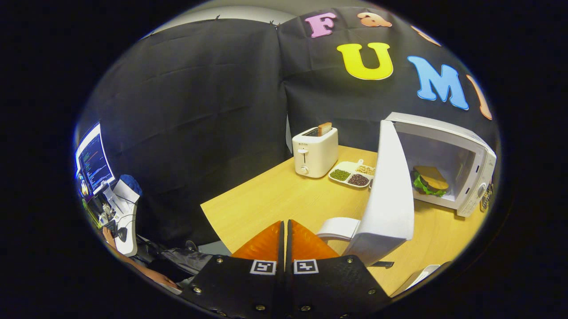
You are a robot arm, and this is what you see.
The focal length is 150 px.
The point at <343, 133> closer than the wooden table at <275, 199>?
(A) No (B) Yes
A
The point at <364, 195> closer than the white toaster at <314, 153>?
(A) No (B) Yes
B
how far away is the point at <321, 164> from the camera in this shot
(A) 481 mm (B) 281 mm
A
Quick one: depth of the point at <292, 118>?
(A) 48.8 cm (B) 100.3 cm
B
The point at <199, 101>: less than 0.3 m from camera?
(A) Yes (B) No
B
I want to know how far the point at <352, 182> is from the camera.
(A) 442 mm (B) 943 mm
A
